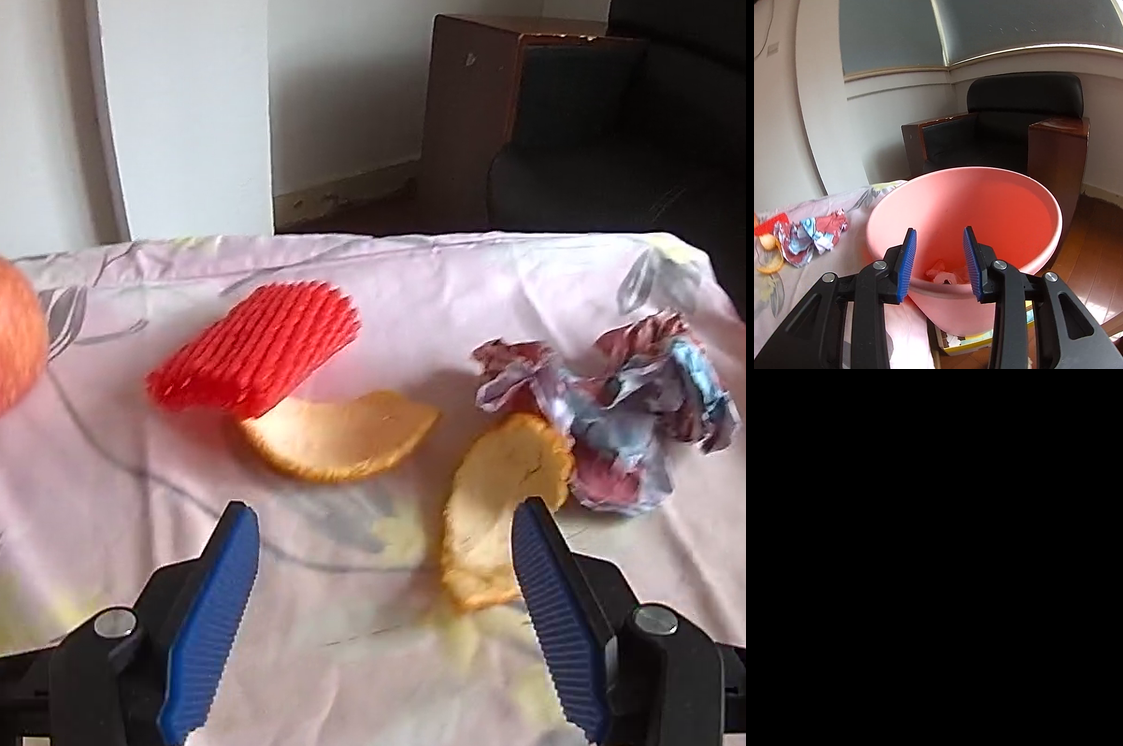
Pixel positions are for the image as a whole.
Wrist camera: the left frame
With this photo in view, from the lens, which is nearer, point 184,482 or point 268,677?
point 268,677

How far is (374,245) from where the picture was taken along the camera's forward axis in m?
0.323

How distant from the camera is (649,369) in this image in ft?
0.727

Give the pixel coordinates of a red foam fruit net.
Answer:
(259, 346)

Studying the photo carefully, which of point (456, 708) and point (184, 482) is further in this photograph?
point (184, 482)

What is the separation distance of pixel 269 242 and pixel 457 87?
0.705m

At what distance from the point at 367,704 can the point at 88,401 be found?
0.182m

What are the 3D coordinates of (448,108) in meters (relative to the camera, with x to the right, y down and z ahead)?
(0.127, -0.453, 0.912)

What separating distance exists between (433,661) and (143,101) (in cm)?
84.5

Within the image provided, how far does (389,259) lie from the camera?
1.053 ft

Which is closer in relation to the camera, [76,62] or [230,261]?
[230,261]

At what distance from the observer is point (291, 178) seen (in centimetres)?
129.6

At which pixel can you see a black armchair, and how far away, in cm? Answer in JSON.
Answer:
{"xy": [722, 108], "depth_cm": 90.7}

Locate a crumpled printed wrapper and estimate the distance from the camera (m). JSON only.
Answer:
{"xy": [618, 411], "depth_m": 0.228}

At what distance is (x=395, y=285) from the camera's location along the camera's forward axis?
12.29 inches

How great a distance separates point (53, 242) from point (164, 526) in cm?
87.7

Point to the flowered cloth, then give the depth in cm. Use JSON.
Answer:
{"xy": [338, 743], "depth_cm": 15.0}

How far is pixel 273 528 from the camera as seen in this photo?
20.8 cm

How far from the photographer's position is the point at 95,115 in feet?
2.607

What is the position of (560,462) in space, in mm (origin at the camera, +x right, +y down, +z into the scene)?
(68, 33, 202)

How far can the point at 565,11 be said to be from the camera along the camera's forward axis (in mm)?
1378
